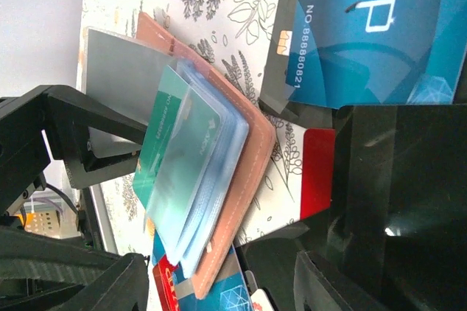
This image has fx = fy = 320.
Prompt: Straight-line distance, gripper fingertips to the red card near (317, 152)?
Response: 0.048 m

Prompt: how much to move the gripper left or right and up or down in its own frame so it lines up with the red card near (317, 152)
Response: 0.030 m to the right, then 0.028 m up

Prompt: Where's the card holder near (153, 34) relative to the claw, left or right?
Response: left

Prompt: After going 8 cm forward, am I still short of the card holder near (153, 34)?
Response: yep

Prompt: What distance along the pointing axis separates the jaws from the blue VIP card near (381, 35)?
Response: 0.019 m

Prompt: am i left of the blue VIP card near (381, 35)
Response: yep

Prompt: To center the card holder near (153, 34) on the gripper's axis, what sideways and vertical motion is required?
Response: 0.045 m to the left, then 0.057 m up

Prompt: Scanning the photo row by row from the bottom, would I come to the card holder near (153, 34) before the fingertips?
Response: nope

